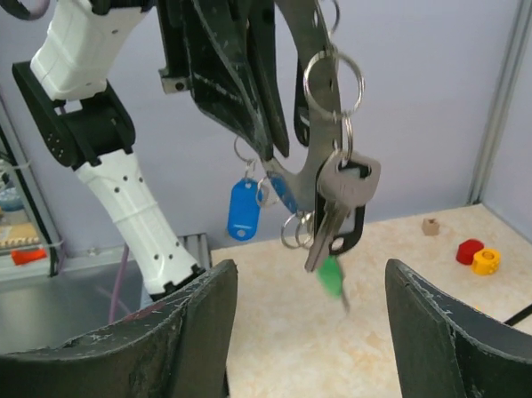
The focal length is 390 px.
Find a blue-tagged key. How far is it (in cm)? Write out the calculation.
Location: (244, 215)
Edge pixels: (239, 240), (249, 177)
Span in the image = √((249 - 239)² + (240 - 177)²) = 64 px
Actual span ≈ 4.8 cm
Distance from the camera = focal length · actual span / span in the image = 390 · 4.8 / 64 = 29.2 cm
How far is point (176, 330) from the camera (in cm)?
8.4
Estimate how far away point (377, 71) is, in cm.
80.1
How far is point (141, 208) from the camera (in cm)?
50.4
